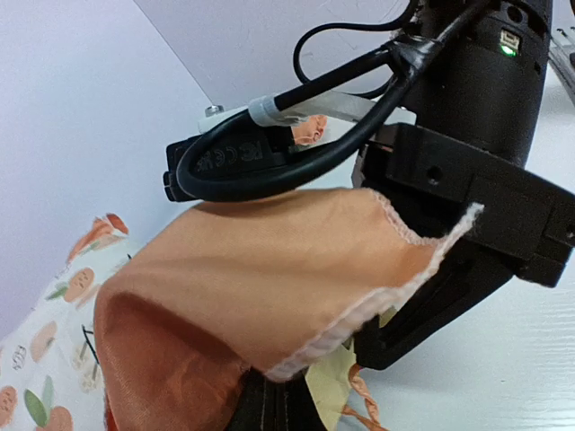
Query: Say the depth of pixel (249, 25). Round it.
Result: 56 cm
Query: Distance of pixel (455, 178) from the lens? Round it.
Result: 6 cm
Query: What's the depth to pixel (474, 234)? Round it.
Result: 6 cm
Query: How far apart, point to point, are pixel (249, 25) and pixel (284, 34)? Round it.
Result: 8 cm
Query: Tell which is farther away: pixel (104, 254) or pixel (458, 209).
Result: Pixel (104, 254)
